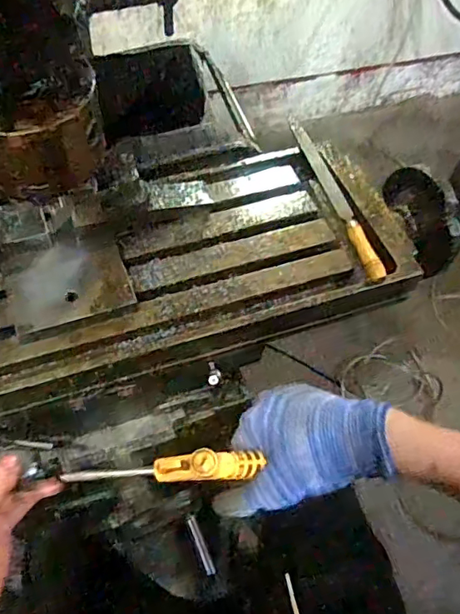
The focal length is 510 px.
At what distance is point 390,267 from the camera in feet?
2.076

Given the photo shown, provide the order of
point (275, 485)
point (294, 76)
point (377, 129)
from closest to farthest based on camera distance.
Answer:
point (275, 485), point (294, 76), point (377, 129)

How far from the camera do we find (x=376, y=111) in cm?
232.6

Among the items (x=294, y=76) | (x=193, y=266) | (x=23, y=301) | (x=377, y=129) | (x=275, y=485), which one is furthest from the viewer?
(x=377, y=129)

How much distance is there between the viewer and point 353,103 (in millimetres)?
2174

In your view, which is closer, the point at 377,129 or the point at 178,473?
the point at 178,473

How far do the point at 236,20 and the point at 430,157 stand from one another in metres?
1.254

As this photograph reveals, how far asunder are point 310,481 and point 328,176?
1.505 ft

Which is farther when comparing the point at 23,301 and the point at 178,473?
the point at 23,301

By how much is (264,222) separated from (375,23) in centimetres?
164.1

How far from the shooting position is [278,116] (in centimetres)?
212.5

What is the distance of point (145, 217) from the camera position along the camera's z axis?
24.22 inches

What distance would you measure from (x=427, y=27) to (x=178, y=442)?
1.967m

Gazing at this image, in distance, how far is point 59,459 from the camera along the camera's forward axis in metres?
0.614

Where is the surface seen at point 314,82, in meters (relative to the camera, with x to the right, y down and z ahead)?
(0.306, -0.846, 2.070)

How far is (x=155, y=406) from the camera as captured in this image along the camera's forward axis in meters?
0.664

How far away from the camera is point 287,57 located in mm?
1939

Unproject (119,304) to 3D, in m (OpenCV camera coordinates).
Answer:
(-0.120, -0.001, 0.538)

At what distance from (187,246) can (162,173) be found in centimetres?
11.9

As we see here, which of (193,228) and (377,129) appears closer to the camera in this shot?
(193,228)

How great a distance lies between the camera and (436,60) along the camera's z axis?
219.7 centimetres

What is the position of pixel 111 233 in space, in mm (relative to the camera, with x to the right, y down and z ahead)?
(-140, -83, 595)

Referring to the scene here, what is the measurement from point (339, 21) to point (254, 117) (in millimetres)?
419
